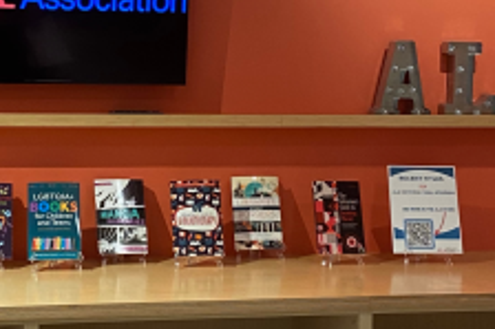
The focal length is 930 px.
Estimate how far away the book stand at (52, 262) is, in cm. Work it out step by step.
Edge pixels: (32, 267), (83, 261)
Actual span ≈ 16.1 cm
Span in pixels = √((83 − 32)² + (267 − 261)²) = 51 px
Depth = focal length × actual span ÷ span in pixels = 930 × 16.1 ÷ 51 = 293.6 cm
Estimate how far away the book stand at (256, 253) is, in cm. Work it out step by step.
Edge pixels: (235, 254), (284, 248)
Actual span ≈ 16.6 cm
Span in pixels = √((284 − 235)² + (254 − 248)²) = 49 px
Depth = focal length × actual span ÷ span in pixels = 930 × 16.6 ÷ 49 = 315.1 cm
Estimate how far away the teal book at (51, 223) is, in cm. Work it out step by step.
Edge pixels: (55, 181), (55, 260)
Actual span ≈ 24.9 cm
Span in pixels = 260 − 181 = 79 px
Depth = focal length × actual span ÷ span in pixels = 930 × 24.9 ÷ 79 = 293.1 cm
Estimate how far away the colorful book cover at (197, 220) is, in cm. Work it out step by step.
Edge pixels: (194, 180), (199, 257)
Actual span ≈ 25.0 cm
Span in pixels = √((199 − 194)² + (257 − 180)²) = 77 px
Depth = focal length × actual span ÷ span in pixels = 930 × 25.0 ÷ 77 = 301.9 cm
